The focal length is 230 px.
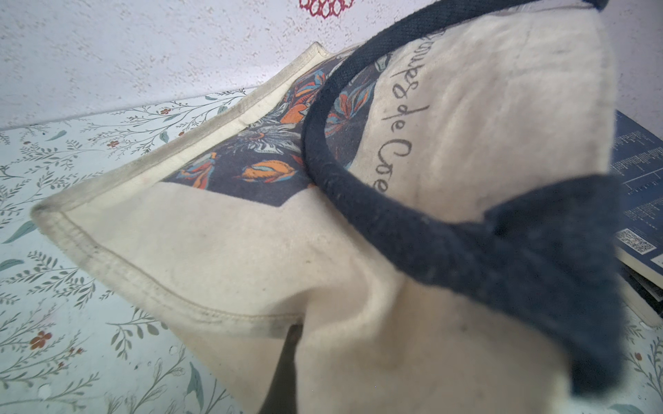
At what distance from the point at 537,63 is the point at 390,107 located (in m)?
0.057

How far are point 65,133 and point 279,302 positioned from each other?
19.03 inches

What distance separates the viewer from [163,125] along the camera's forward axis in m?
0.371

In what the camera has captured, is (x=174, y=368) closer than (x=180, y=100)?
Yes

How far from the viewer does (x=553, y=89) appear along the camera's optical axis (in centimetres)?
6.8

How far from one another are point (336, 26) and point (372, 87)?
1.282ft

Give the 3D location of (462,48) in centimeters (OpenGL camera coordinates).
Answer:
(6.8, 6.8, -10.7)

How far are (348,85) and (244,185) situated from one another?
118 millimetres

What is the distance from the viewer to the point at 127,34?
1.182 feet

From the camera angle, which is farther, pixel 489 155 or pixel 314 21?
pixel 314 21

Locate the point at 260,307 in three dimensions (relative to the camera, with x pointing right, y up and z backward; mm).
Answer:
(-19, -33, -80)

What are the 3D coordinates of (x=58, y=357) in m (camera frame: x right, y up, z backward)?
(-0.214, -0.120, -0.192)

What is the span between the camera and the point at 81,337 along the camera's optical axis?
0.660ft

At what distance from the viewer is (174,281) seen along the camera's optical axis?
3.37 inches

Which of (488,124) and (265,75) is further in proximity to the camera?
(265,75)

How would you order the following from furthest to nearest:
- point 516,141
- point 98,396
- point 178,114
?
point 178,114 > point 98,396 > point 516,141

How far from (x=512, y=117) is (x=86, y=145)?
0.486 m

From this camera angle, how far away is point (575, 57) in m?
0.071

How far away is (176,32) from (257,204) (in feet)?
1.426

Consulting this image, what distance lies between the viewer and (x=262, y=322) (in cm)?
8.0

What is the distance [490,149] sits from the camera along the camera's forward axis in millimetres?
71

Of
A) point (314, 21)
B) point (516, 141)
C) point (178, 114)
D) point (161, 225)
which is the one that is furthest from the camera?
point (314, 21)

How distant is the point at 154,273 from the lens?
0.088 m
